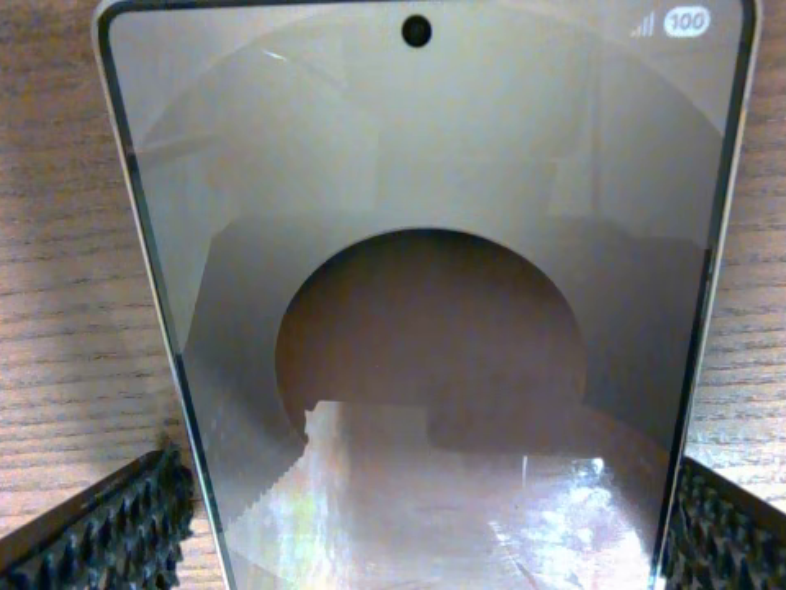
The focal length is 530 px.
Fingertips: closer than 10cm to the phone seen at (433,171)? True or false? true
